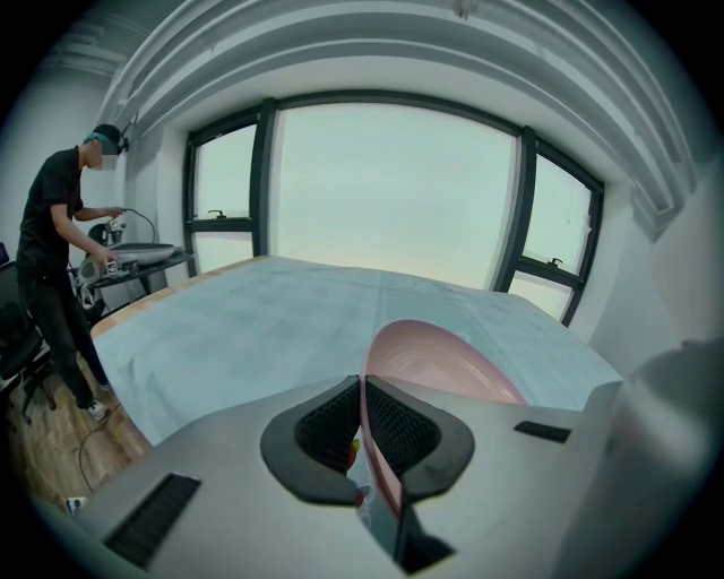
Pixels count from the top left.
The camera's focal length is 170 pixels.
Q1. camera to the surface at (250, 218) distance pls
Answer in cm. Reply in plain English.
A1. About 99.7 cm from the camera.

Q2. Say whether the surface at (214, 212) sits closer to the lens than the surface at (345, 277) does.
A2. no

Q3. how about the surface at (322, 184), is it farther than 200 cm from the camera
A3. no

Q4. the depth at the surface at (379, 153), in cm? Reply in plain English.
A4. It's 84.2 cm away.

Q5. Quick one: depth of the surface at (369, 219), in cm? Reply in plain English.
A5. Around 99.5 cm.

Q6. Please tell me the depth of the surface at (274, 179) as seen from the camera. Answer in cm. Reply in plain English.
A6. Close to 97.0 cm.

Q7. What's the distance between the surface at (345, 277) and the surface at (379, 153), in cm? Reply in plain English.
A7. Straight line: 81.0 cm.

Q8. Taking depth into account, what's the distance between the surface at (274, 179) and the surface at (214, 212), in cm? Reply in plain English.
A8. I get 64.3 cm.

